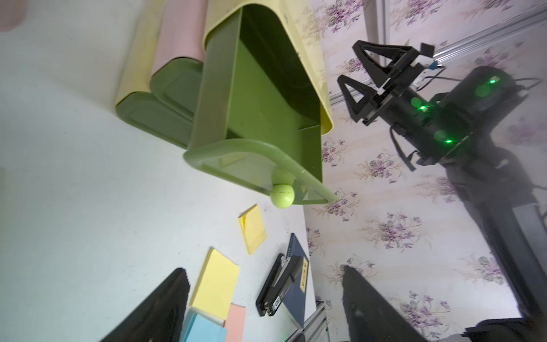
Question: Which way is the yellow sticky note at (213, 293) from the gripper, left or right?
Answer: left

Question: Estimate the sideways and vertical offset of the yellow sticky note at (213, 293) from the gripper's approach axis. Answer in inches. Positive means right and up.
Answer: (-3, -8)

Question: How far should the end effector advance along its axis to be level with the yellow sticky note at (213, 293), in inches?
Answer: 5

